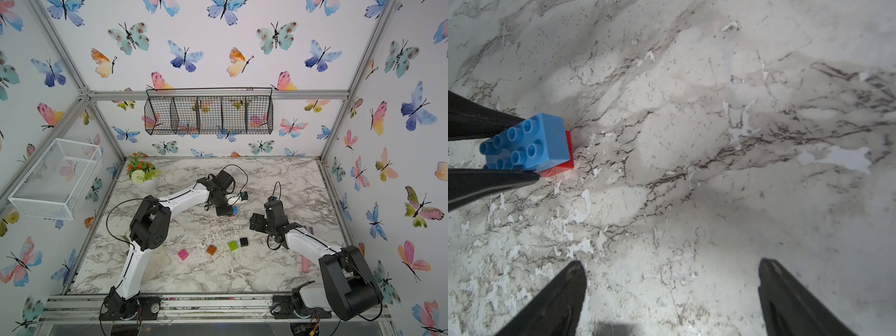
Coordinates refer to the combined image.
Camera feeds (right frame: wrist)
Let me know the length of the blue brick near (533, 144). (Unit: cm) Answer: 6.7 cm.
